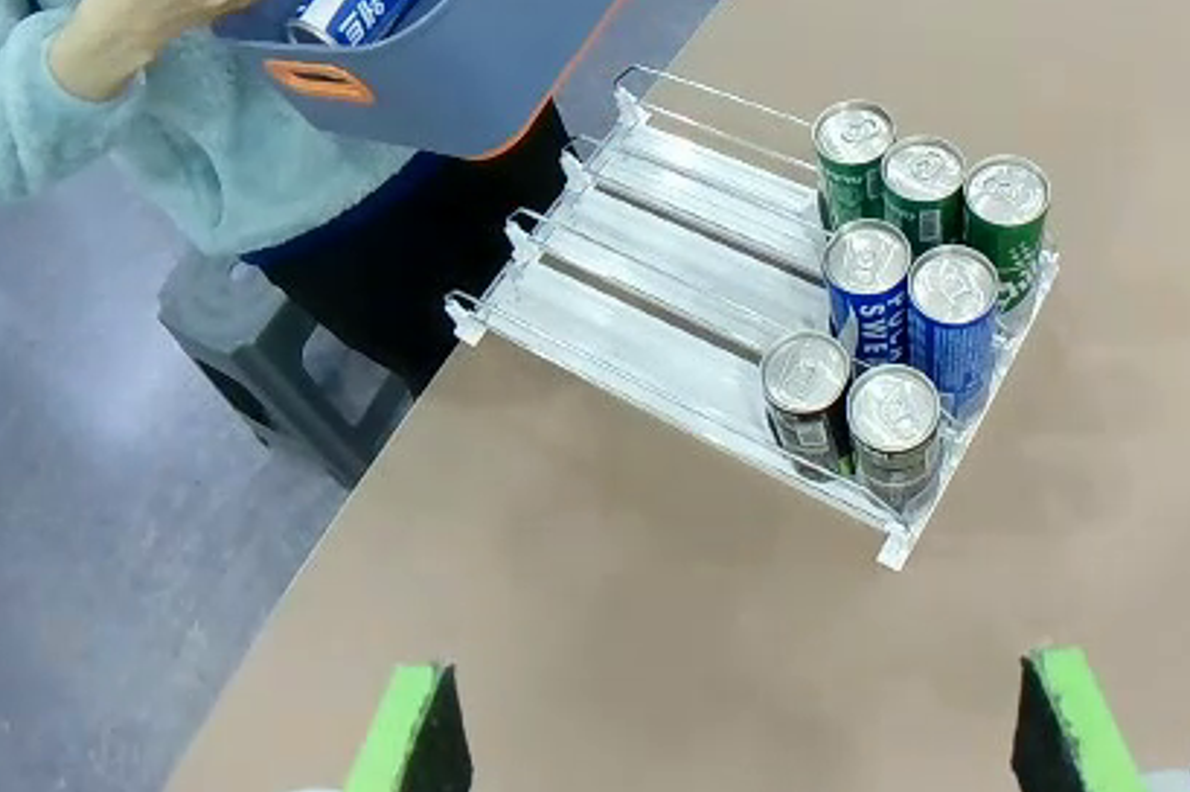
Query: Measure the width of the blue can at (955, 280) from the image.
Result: 4.8 cm
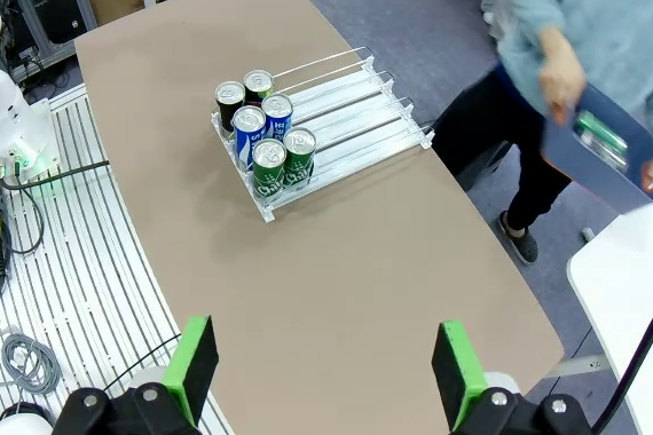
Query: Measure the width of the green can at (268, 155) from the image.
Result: 4.6 cm
